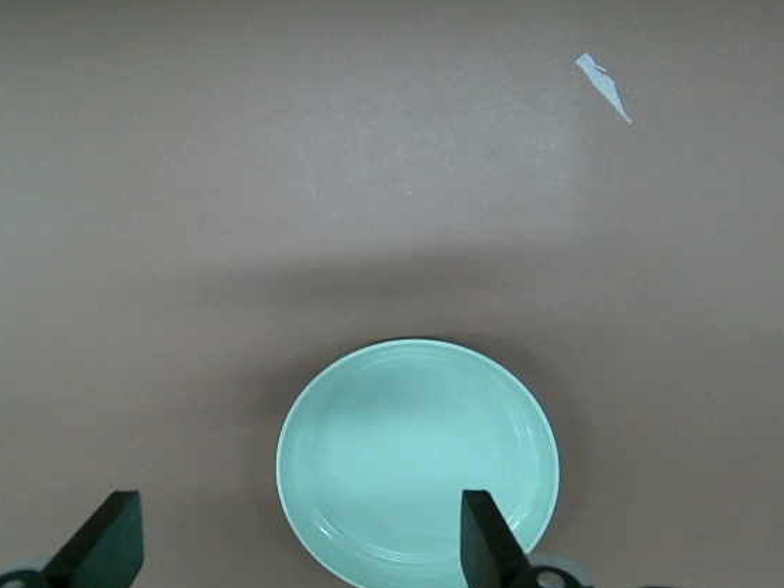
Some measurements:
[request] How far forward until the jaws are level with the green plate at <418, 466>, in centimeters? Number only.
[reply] 23.4
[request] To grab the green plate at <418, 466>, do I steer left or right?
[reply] right
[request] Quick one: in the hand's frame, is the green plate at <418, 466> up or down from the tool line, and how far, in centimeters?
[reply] down 8.4
